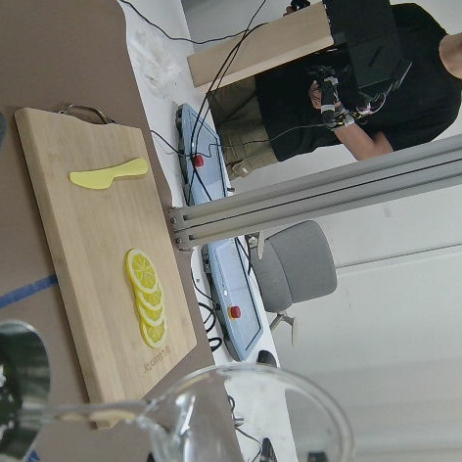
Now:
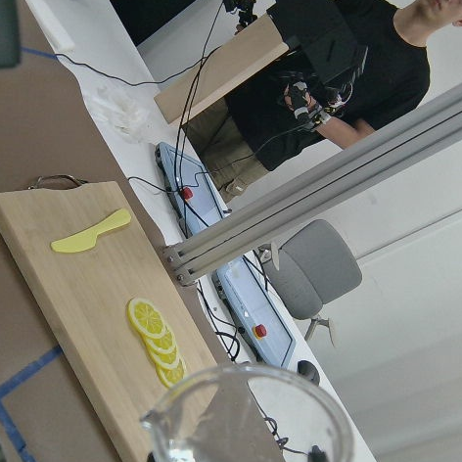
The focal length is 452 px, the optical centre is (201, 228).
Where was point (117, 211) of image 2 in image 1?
[136, 160]
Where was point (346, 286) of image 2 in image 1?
[319, 291]
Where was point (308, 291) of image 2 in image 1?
[282, 286]
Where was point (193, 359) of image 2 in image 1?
[174, 322]
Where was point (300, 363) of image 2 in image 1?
[261, 352]
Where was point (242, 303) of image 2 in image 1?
[224, 281]
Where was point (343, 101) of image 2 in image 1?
[371, 110]
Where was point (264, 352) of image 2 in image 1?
[233, 333]
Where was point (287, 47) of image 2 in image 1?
[332, 42]
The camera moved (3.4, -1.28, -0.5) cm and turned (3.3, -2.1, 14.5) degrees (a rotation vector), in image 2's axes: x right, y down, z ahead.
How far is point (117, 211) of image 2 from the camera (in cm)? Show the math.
Match in image 1: (136, 160)
Lens distortion: small
Without the rotation = (136, 160) rotated by (-3.3, 2.1, -14.5) degrees = (141, 203)
Parallax in x = 141 - 117 = 24 px
Pixels from centre = 141 - 201 = -60 px
Depth = (focal length × move right - pixels from centre × move ahead) / parallax = (452 × 3.4 - (-60) × (-0.5)) / 24 = (1536.8 - 30) / 24 = 1506.8 / 24 = 62.8 cm
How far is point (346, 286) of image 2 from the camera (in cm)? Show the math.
Match in image 1: (319, 291)
Lens distortion: small
Without the rotation = (319, 291) rotated by (-3.3, 2.1, -14.5) degrees = (353, 284)
Parallax in x = 353 - 346 = 7 px, too small to triangulate
Depth ≈ 222.2 cm
